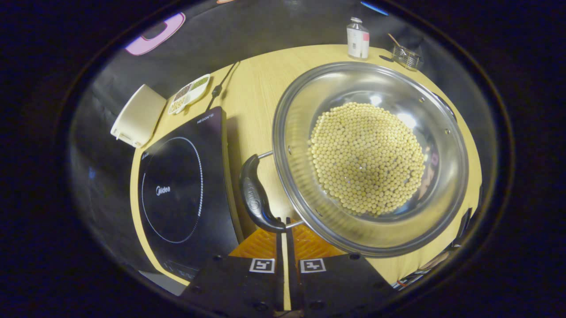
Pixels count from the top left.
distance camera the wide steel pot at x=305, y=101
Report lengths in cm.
16.9 cm

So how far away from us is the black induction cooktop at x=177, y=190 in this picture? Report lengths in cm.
15.6 cm

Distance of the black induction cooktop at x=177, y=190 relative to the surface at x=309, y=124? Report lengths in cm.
21.8 cm

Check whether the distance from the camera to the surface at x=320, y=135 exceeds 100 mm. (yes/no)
yes

